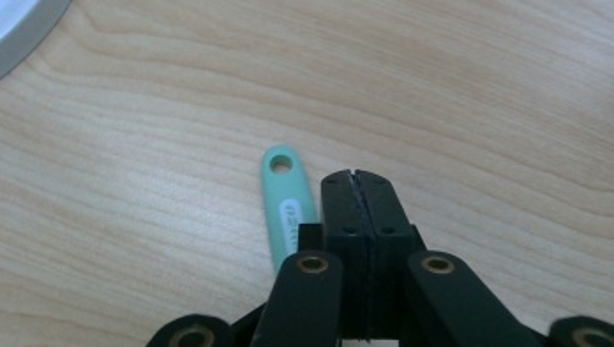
Q1. I want to know how far the mint-green utensil handle near (288, 205) is from the spot at (299, 117). Roughly is fine. Answer in a sentence.
A1. The Euclidean distance from the mint-green utensil handle near (288, 205) to the spot at (299, 117) measures 4 cm.

Q2. Need depth of the mint-green utensil handle near (288, 205) from the camera. Roughly is fine. Answer in a sentence.
A2. Looking through the camera, the mint-green utensil handle near (288, 205) is about 13 cm away.

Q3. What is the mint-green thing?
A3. It looks like a utensil handle with a hole at its end.

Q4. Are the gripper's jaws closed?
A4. Yes, they're closed.

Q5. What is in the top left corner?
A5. It is the curved edge of a pale, round object, perhaps a plate or a lid.

